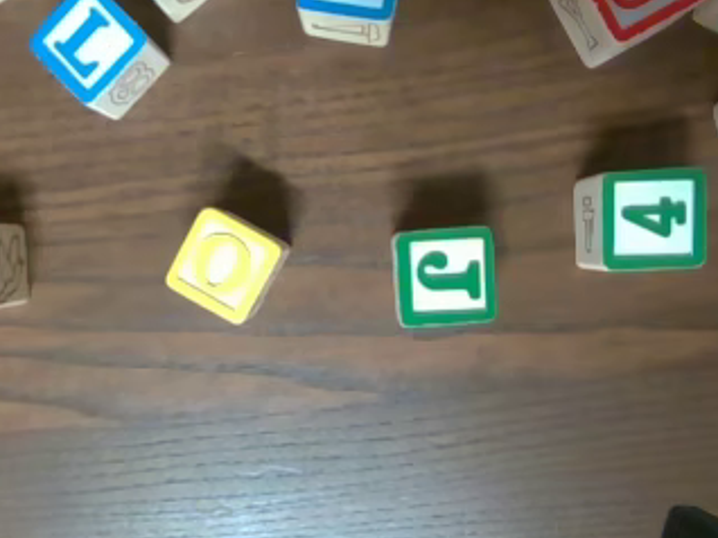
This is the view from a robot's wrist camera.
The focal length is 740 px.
Input: teleop here, will the yellow-faced cube located at (231,256) fit between the pads at 0.02 metres open? Reply YES or NO.
Output: NO.
